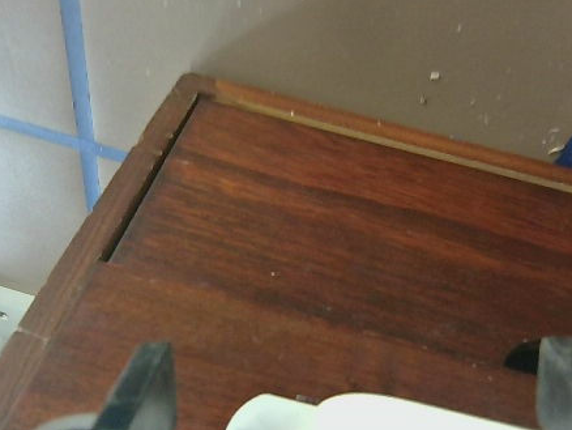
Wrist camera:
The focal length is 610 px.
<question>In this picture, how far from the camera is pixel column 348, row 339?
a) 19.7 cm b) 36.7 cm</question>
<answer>a</answer>
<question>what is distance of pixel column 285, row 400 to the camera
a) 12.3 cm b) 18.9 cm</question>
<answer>b</answer>
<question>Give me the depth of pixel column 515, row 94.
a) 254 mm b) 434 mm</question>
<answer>a</answer>
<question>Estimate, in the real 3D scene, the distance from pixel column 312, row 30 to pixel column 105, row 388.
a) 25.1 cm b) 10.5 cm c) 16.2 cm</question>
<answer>c</answer>
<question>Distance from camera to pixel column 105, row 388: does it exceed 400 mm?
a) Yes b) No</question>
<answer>b</answer>
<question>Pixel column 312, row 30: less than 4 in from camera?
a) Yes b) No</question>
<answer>b</answer>
